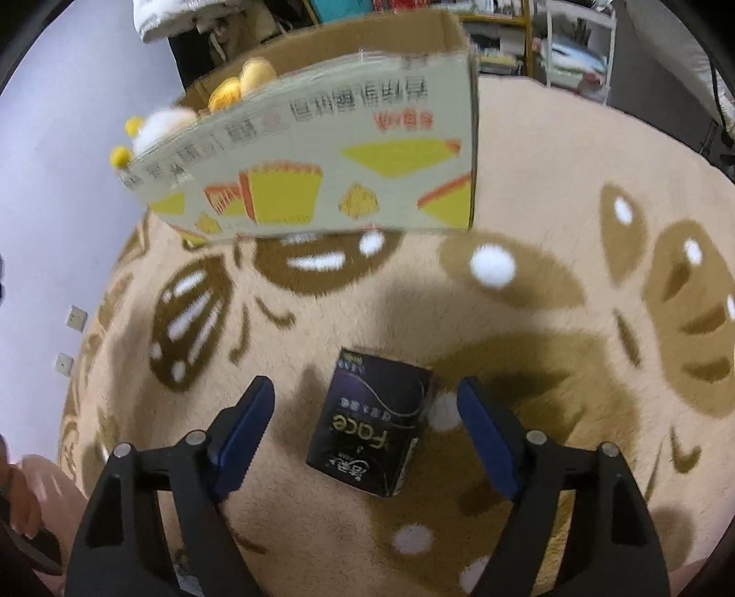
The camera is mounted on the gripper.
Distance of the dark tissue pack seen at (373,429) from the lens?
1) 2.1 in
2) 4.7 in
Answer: 2
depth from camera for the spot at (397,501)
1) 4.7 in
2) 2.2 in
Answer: 1
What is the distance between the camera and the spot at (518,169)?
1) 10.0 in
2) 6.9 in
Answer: 2
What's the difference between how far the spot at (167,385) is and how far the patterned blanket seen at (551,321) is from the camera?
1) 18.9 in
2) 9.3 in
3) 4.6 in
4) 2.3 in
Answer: 4
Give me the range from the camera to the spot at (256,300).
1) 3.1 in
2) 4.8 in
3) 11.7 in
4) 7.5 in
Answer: 4
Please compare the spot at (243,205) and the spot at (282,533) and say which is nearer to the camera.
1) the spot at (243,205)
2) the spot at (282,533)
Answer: 2
